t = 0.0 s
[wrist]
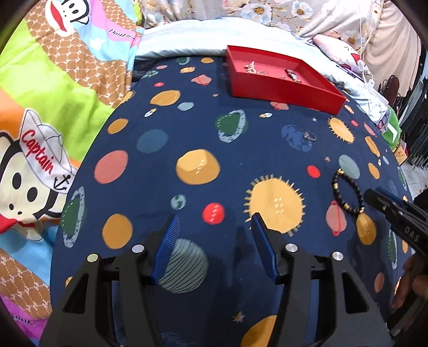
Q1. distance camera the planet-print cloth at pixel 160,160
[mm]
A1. 180 millimetres

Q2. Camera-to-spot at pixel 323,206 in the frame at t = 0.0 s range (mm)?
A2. 158 millimetres

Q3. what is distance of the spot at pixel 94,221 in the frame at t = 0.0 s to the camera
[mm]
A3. 132 millimetres

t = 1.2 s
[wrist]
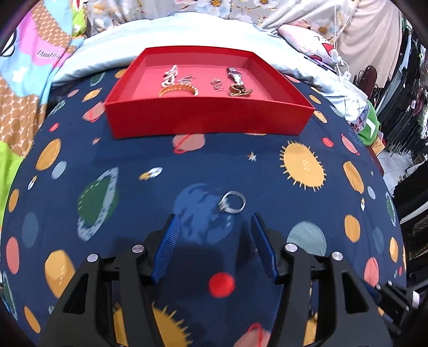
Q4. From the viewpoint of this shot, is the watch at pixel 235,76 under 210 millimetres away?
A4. no

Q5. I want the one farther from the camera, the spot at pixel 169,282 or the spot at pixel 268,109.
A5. the spot at pixel 268,109

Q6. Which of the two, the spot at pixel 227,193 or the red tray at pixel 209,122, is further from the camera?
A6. the red tray at pixel 209,122

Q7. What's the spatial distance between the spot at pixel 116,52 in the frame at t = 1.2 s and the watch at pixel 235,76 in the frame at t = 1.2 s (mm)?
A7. 292 millimetres

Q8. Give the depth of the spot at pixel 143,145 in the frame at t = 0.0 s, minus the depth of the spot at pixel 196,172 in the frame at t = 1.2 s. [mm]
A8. 38 millimetres

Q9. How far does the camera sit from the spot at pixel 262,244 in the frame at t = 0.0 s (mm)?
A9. 87 millimetres

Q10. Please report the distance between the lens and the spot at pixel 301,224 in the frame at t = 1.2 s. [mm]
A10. 138 millimetres

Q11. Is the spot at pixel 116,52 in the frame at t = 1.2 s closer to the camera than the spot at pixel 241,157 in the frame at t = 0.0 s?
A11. no

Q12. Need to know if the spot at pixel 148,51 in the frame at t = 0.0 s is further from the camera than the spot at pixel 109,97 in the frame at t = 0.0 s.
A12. yes

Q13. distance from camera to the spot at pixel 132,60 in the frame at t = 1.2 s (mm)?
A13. 263 millimetres

